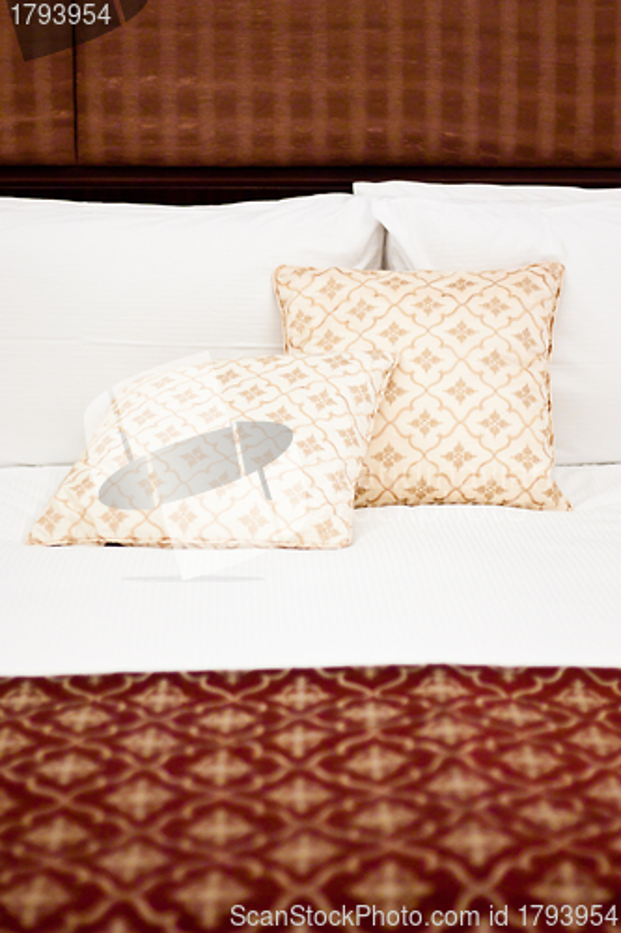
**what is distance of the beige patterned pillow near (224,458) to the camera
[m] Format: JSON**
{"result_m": 1.7}

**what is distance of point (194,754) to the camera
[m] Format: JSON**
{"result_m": 1.2}

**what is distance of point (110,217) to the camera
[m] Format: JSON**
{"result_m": 2.1}

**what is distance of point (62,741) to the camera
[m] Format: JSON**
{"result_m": 1.2}

